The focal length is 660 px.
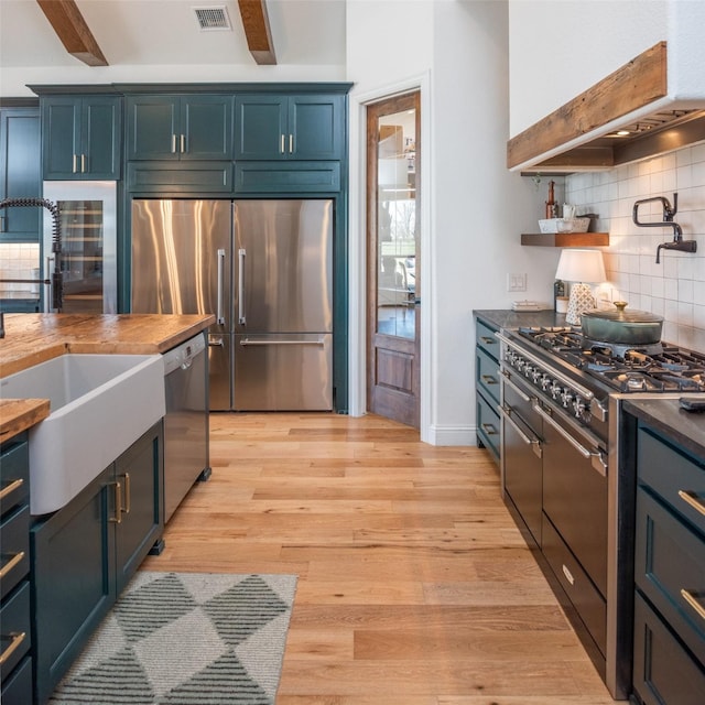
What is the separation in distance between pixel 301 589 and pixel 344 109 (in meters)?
3.83

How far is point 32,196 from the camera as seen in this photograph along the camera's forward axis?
541 cm

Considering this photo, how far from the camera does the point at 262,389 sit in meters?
5.29

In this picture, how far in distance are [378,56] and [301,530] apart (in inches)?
136

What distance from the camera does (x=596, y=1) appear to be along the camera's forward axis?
2203 mm

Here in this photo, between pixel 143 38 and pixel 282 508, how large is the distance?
4224 millimetres

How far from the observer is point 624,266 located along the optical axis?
3.29 metres

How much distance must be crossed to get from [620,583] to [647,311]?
163 cm

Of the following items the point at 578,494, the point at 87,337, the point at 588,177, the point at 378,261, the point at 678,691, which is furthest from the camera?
the point at 378,261

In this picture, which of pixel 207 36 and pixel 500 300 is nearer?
pixel 500 300

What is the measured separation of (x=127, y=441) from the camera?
226 centimetres

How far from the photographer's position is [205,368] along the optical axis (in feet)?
11.9

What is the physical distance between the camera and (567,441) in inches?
85.9

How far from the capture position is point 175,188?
5184 millimetres

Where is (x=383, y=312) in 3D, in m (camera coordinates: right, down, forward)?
(0.24, -0.30, 4.98)

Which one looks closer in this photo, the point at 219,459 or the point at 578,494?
the point at 578,494

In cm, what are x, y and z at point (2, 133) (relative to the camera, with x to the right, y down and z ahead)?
(-291, -182, 546)

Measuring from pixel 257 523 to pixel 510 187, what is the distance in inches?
106

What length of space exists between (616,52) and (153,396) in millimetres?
2011

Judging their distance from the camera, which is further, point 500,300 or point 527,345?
point 500,300

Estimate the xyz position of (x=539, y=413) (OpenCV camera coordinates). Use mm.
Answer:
(724, 237, 2547)

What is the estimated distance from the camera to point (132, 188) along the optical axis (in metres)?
5.20

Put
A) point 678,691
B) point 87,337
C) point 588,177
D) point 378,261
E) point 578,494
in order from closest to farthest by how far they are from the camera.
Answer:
point 678,691 → point 578,494 → point 87,337 → point 588,177 → point 378,261
